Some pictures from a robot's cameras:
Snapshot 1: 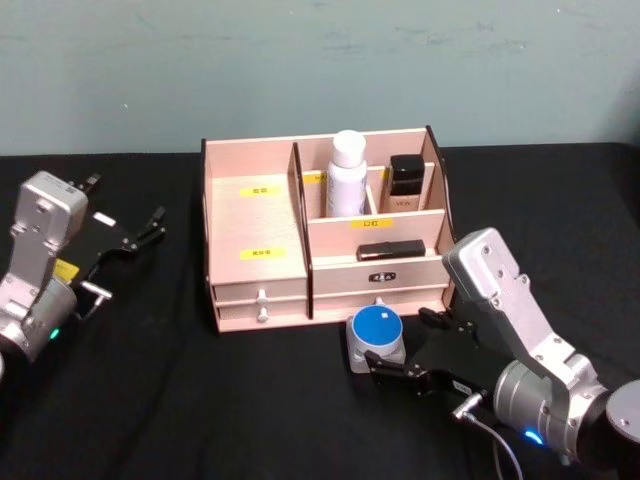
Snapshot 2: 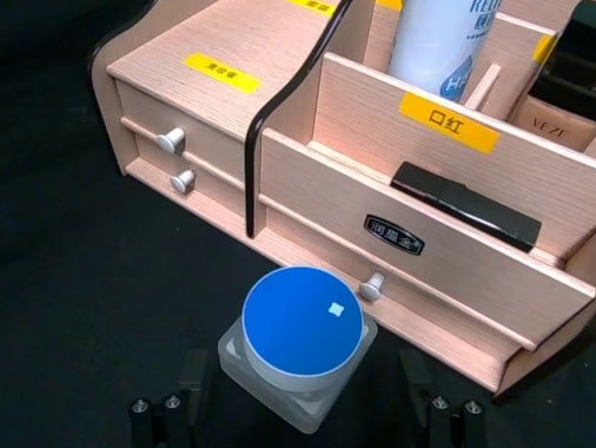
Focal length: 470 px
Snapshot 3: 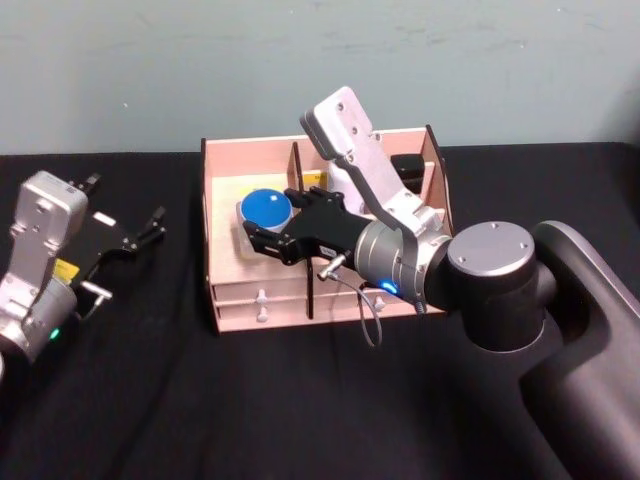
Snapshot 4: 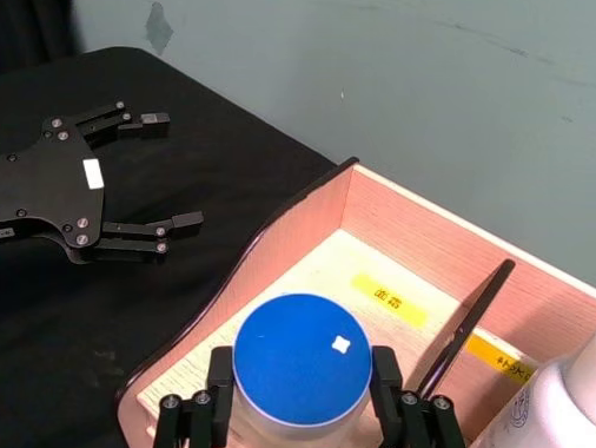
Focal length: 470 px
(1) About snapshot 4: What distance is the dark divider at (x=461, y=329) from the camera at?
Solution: 21.6cm.
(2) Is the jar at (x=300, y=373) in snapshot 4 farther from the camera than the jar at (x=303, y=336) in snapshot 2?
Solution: No.
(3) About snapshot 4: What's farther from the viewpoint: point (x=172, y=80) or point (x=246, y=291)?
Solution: Point (x=172, y=80).
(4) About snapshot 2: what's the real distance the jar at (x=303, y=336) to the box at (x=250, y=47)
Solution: 18.2cm.
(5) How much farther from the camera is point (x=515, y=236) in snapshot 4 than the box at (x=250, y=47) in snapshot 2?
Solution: 14.6cm.
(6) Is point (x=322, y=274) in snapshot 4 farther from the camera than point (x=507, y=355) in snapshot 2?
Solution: Yes.
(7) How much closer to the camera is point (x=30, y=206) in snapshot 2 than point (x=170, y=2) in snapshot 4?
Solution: 32.5cm.
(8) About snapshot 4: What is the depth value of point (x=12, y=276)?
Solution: 37.1cm.
